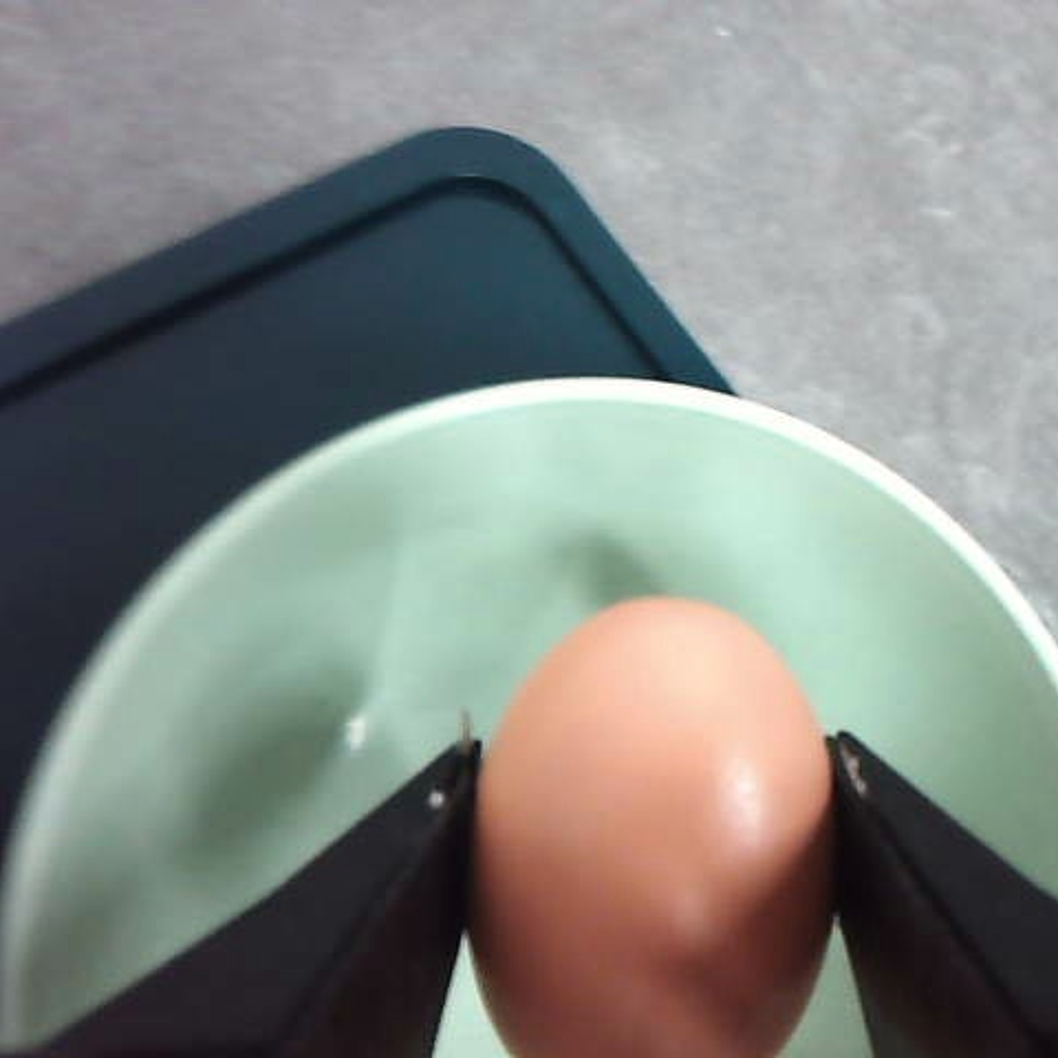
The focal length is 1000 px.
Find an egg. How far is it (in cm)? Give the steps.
Pixel: (655, 854)
Edges: (474, 827), (829, 827)
Size in the image = 829 − 474 = 355 px
Real size ≈ 3.9 cm
Distance = focal length × real size ÷ size in the image = 1000 × 3.9 ÷ 355 = 11.0 cm
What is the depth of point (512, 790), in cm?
11.0
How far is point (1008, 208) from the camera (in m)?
0.250
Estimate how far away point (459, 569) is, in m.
0.165
